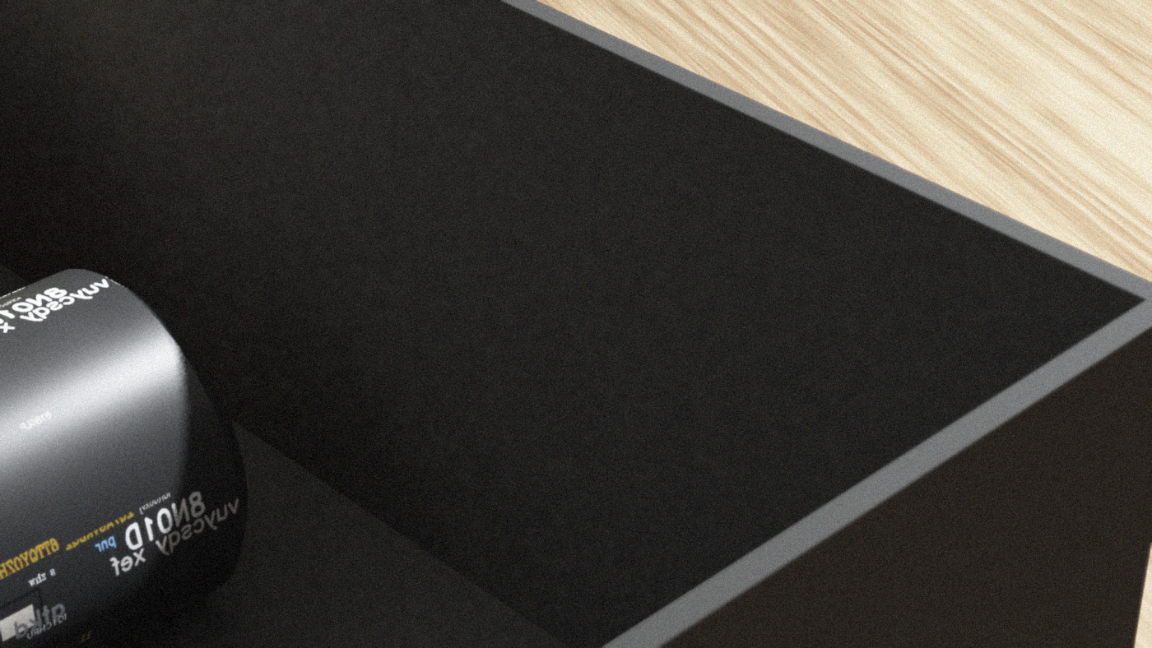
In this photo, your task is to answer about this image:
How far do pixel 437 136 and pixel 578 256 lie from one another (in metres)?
0.048

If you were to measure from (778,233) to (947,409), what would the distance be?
0.049 metres

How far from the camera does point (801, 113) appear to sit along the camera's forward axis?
849 millimetres

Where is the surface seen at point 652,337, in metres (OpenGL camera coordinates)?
(0.017, -0.003, -0.540)

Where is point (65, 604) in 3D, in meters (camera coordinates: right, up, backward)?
(-0.114, -0.062, -0.556)

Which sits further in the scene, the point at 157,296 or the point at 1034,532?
the point at 157,296

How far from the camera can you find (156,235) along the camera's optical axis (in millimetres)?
682

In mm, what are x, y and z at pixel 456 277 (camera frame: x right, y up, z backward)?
(-28, 11, -585)

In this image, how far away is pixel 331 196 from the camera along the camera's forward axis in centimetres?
61.1

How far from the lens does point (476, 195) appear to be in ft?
1.859

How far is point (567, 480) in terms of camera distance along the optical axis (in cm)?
58.4

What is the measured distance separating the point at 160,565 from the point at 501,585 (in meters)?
0.092

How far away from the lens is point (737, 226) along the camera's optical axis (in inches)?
19.89

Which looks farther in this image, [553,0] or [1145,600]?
[553,0]

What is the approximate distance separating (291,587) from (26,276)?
0.173 m

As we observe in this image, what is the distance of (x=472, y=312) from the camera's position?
1.922ft

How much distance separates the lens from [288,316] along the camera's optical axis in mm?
648

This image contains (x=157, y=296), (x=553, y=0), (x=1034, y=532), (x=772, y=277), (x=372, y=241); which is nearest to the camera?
(x=1034, y=532)

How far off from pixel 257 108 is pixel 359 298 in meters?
0.054

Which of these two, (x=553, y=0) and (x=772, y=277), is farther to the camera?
(x=553, y=0)

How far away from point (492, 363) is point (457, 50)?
79mm

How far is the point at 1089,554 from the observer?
44.6 cm

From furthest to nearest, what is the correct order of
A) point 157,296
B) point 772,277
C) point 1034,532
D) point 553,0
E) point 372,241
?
point 553,0 → point 157,296 → point 372,241 → point 772,277 → point 1034,532
